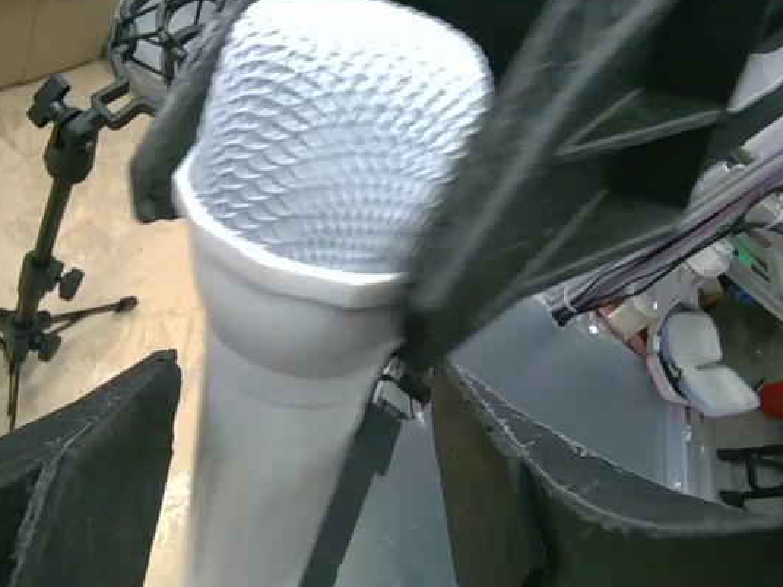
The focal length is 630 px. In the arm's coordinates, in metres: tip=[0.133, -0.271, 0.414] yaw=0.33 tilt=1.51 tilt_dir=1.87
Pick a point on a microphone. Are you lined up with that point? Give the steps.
Microphone: at (332, 158)
Where the gripper would land, going straight down: (306, 368)
Offset right in the picture ≈ -0.028 m (measured in the arm's xy plane; from this camera angle, the point appears right of the landing spot)
Offset up in the picture ≈ -0.008 m (measured in the arm's xy plane; from this camera angle, the point appears above the landing spot)
Picture right, in the arm's axes = (cos(yaw), sin(yaw)) = (cos(0.33), sin(0.33)) = (0.946, 0.324)
Picture up, in the arm's axes = (-sin(yaw), cos(yaw)) = (-0.324, 0.946)
Move = offset right × picture right + offset up × picture up = -0.028 × (0.946, 0.324) + (-0.008) × (-0.324, 0.946) = (-0.024, -0.017) m
Target = tip + move = (0.133, -0.271) + (-0.024, -0.017) = (0.109, -0.288) m
Length of the move = √((-0.024)² + (-0.017)²) = 0.029 m
Lined up (within 0.02 m)? 0.029 ≥ 0.02, so no
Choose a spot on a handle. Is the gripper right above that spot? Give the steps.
Handle: at (273, 450)
Where the gripper would land, going straight down: (306, 368)
Offset right in the picture ≈ -0.013 m
Offset up in the picture ≈ -0.027 m
Picture right, in the arm's axes = (cos(yaw), sin(yaw)) = (cos(0.33), sin(0.33)) = (0.946, 0.324)
Picture up, in the arm's axes = (-sin(yaw), cos(yaw)) = (-0.324, 0.946)
Move = offset right × picture right + offset up × picture up = -0.013 × (0.946, 0.324) + (-0.027) × (-0.324, 0.946) = (-0.004, -0.030) m
Target = tip + move = (0.133, -0.271) + (-0.004, -0.030) = (0.129, -0.301) m
Length of the move = √((-0.004)² + (-0.030)²) = 0.030 m
Lined up (within 0.02 m)? 0.030 ≥ 0.02, so no
